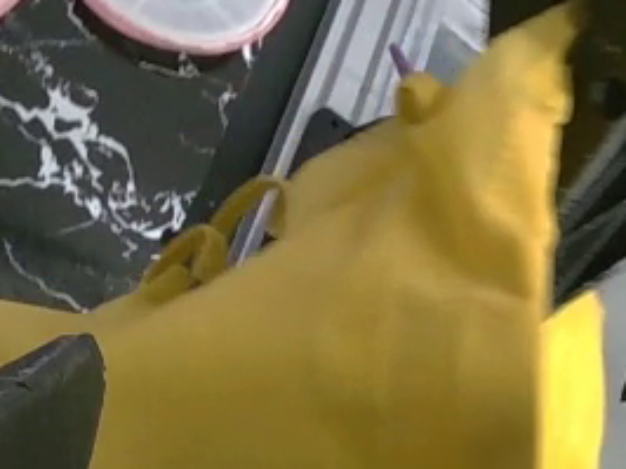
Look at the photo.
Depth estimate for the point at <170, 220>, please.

about 572 mm

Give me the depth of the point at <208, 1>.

about 616 mm

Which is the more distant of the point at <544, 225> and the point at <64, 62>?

the point at <64, 62>

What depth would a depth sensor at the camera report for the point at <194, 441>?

about 169 mm

